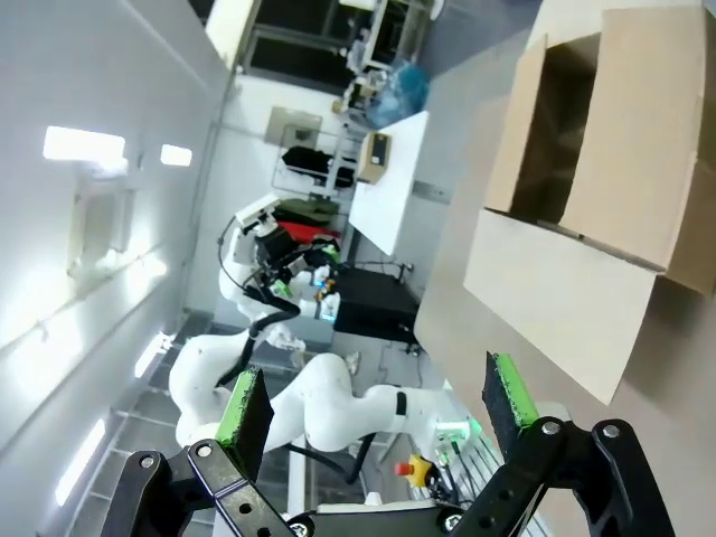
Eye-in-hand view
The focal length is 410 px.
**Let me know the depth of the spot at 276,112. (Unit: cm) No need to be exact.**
511 cm

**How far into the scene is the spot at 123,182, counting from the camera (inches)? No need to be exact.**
114 in

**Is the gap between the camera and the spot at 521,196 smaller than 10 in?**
Nope

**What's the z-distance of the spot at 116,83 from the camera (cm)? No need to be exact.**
236 cm

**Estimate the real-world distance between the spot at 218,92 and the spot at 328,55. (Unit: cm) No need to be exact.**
156 cm

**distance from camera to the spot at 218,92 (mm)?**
4789 mm

